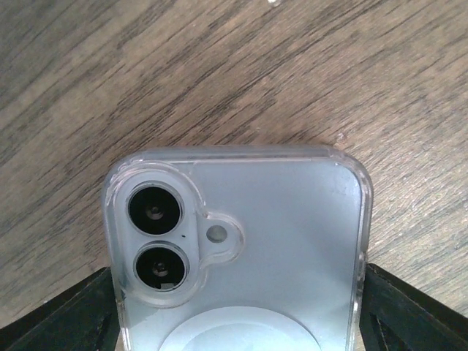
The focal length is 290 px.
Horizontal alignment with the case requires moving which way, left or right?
right
